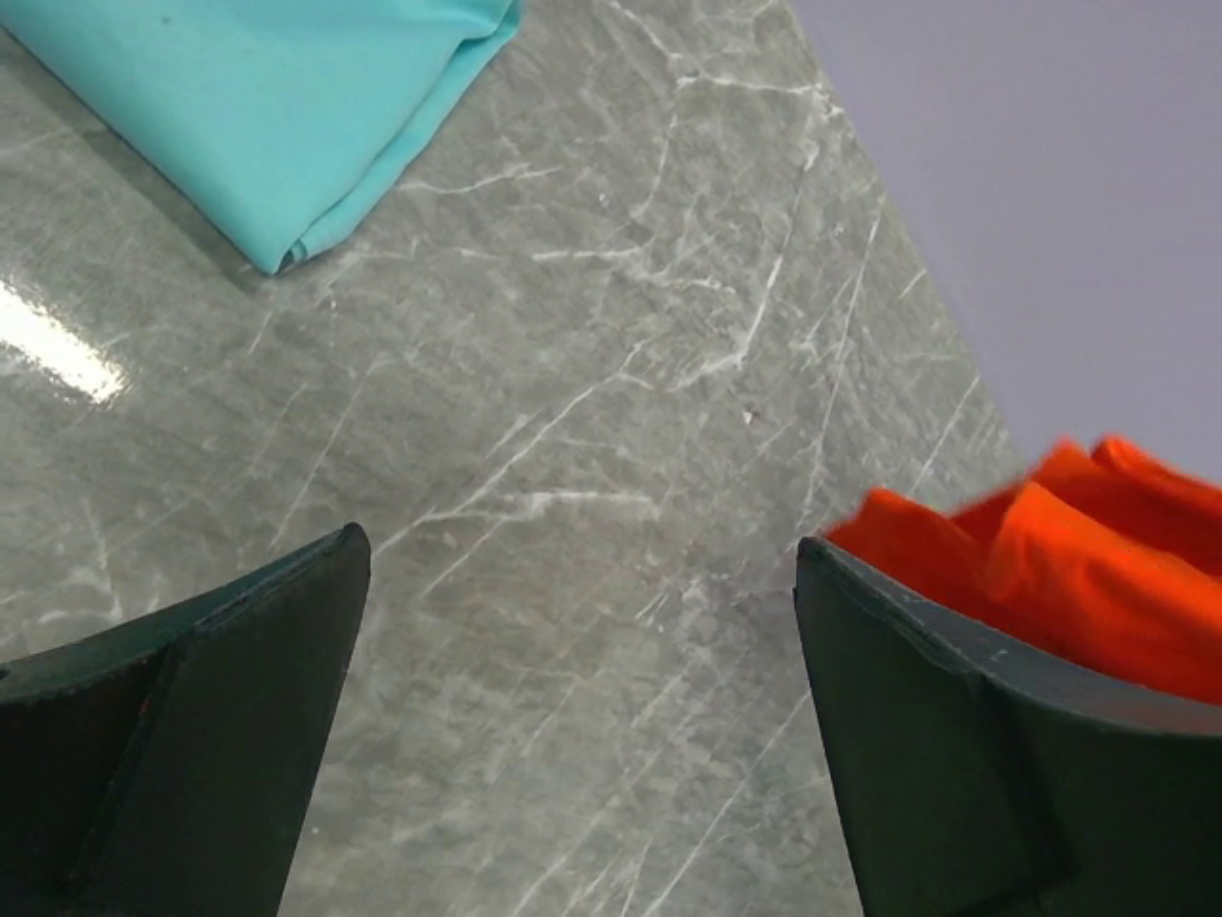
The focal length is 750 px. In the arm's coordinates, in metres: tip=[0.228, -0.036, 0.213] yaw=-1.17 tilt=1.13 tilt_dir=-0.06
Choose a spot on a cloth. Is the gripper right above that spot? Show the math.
Cloth: at (281, 109)
Going straight down, the gripper lands at: (244, 524)
Gap right in the image ≈ -0.008 m (as if seen from straight overhead; perspective puts the point's pixel right of the landing spot)
Gap up in the image ≈ 0.151 m
Image right, in the arm's axes = (cos(yaw), sin(yaw)) = (cos(-1.17), sin(-1.17)) = (0.390, -0.921)
Image up, in the arm's axes = (-sin(yaw), cos(yaw)) = (0.921, 0.390)
Move = gap right × image right + gap up × image up = -0.008 × (0.390, -0.921) + 0.151 × (0.921, 0.390) = (0.136, 0.066) m
New position = tip + move = (0.228, -0.036) + (0.136, 0.066) = (0.364, 0.030) m
Length of the move = √(0.136² + 0.066²) = 0.151 m
Lined up (within 0.02 m)? 0.151 ≥ 0.02, so no
